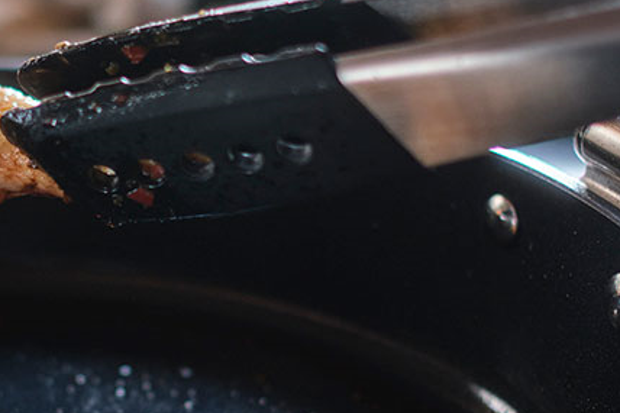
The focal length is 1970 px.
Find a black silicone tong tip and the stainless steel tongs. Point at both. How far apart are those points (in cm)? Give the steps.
Black silicone tong tip: at (207, 138), depth ~ 43.8 cm
Stainless steel tongs: at (432, 65), depth ~ 41.2 cm
Gap across the image ~ 5.0 cm
Depth gap = 43.8 - 41.2 = 2.6 cm
Distance = sqrt(gap across the image**2 + depth gap**2) = sqrt(5.0**2 + 2.6**2) = 5.6 cm
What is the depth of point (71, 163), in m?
0.453
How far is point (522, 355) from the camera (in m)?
0.520
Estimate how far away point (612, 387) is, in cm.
48.1
